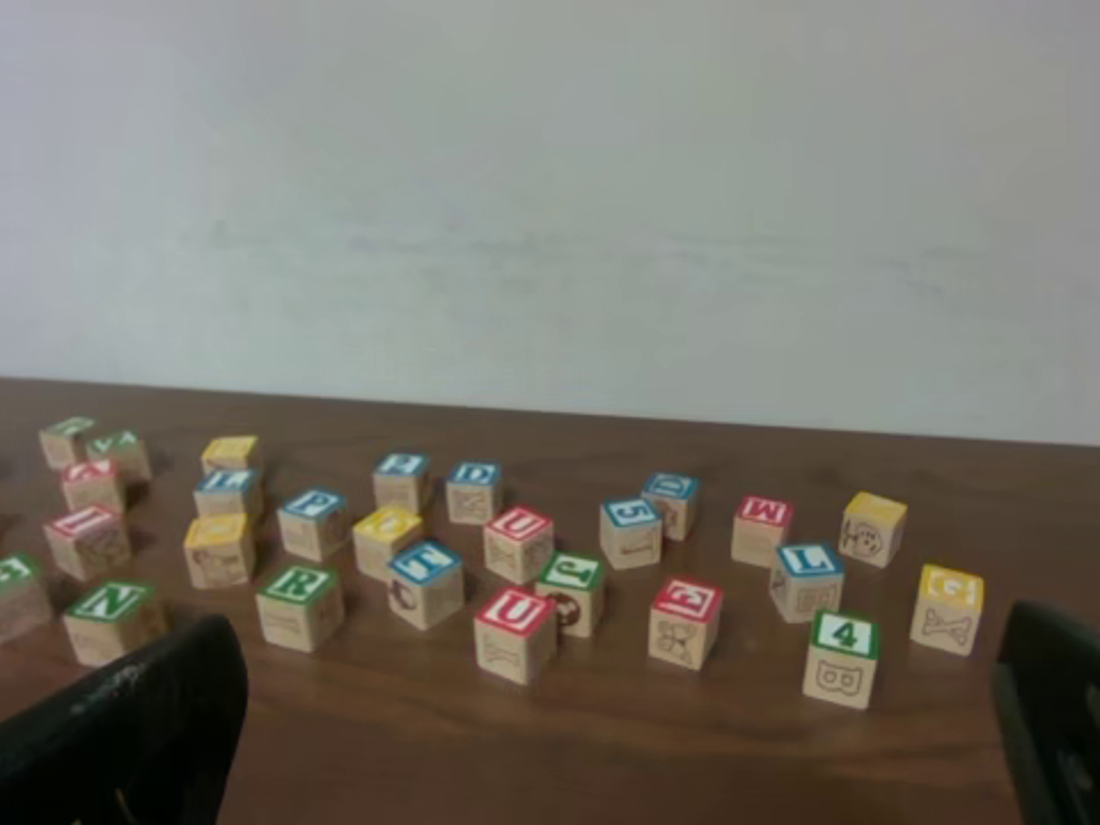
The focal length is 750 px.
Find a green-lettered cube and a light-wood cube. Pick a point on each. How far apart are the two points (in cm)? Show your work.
Green-lettered cube: pixel (118, 617), depth ≈ 35.6 cm
Light-wood cube: pixel (514, 622), depth ≈ 35.6 cm
Gap in the image plane ≈ 19.2 cm
Depth gap = 35.6 - 35.6 = 0.0 cm
Straight-line distance = √(gap in the image plane² + depth gap²) = √(19.2² + 0.0²) = 19.2 cm
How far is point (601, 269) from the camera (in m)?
0.603
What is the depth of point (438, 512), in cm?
50.4
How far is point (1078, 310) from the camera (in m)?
0.568
